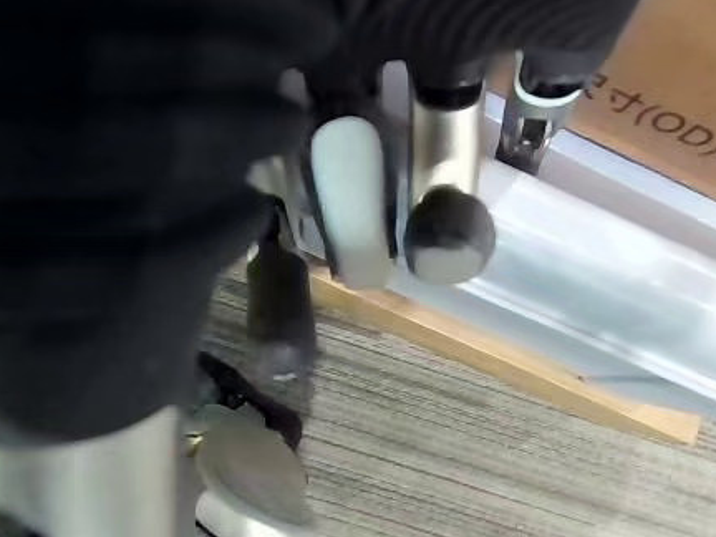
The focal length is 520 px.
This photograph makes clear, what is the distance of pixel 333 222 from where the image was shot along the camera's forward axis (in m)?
0.130

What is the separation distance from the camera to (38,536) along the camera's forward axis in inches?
2.34

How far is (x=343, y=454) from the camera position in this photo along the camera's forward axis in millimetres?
568

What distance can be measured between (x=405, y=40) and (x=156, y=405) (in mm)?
64

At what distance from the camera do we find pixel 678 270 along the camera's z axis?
0.153m

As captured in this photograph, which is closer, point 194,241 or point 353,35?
point 194,241

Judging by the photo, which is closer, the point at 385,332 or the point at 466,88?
the point at 466,88

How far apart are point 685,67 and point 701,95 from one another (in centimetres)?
1.1

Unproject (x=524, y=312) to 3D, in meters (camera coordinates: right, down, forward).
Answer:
(0.055, 0.015, 0.172)

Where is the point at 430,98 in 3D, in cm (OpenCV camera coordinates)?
(1.4, -3.4, 10.5)

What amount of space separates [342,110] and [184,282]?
0.065m

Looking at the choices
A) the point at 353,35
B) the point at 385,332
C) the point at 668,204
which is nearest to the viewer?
the point at 353,35

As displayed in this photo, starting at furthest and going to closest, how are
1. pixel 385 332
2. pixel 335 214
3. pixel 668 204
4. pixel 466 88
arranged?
pixel 385 332 → pixel 668 204 → pixel 335 214 → pixel 466 88

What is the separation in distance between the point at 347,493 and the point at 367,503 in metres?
0.025

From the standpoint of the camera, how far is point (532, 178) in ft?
0.491

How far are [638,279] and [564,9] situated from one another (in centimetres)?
10.5

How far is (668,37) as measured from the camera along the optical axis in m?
0.121

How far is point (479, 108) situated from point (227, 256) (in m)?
0.070

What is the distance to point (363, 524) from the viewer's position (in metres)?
0.560

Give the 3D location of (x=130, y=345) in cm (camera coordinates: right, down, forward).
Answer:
(-2.4, 0.8, 5.4)

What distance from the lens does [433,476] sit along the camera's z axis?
576 mm

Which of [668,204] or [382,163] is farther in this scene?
[668,204]

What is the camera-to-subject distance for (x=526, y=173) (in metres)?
0.148
